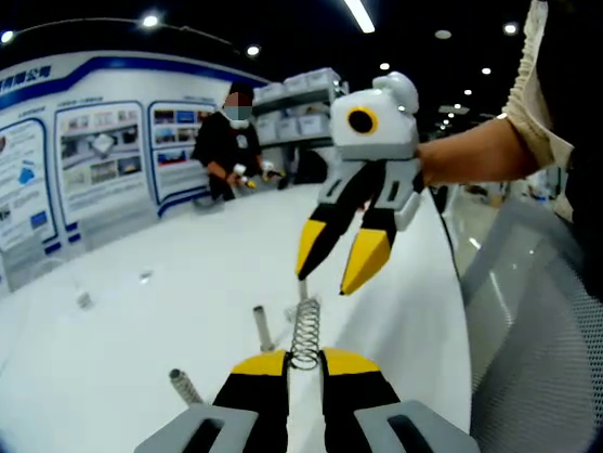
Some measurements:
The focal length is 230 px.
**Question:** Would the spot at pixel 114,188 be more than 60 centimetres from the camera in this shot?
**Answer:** yes

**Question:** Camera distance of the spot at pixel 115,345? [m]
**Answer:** The depth is 0.208 metres.

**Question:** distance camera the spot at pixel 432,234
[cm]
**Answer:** I'd say 52.1 centimetres.

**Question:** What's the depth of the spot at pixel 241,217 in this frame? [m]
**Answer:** The camera is 0.893 metres from the spot at pixel 241,217.

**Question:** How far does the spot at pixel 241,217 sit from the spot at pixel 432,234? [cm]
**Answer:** Looks like 68.5 centimetres.

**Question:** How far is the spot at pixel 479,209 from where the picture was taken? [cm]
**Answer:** I'd estimate 341.0 centimetres.

